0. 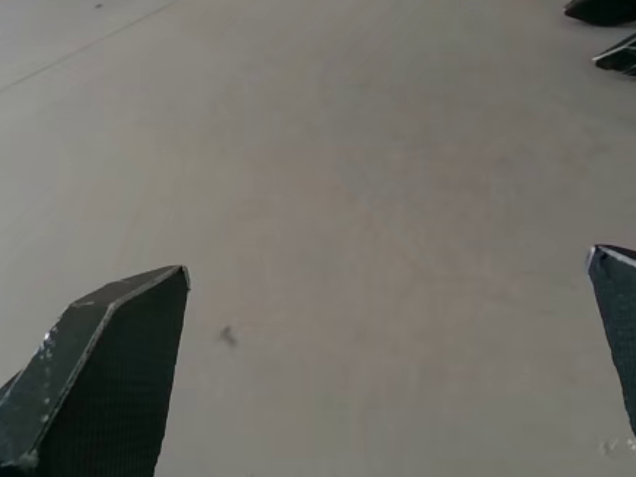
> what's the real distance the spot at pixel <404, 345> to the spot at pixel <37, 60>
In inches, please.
around 10.4in
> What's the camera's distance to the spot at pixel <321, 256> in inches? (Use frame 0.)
around 8.3in
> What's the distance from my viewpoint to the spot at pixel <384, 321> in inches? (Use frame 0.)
around 7.4in
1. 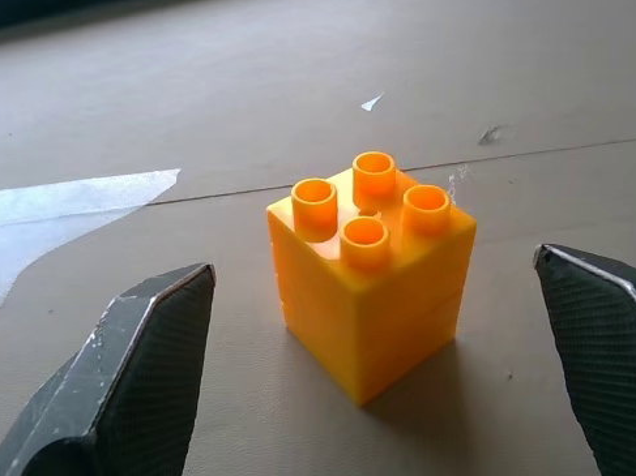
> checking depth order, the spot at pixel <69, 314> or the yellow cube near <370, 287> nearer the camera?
the yellow cube near <370, 287>
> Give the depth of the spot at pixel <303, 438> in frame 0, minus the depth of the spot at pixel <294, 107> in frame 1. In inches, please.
-2.0in
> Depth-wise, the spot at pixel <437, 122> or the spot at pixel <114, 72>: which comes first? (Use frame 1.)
the spot at pixel <437, 122>
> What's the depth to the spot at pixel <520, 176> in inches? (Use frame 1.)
around 6.8in
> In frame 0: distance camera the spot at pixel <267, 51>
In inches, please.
around 12.9in
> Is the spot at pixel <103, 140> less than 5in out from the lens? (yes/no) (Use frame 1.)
no
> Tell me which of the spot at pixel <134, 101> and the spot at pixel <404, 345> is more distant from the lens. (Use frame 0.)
the spot at pixel <134, 101>
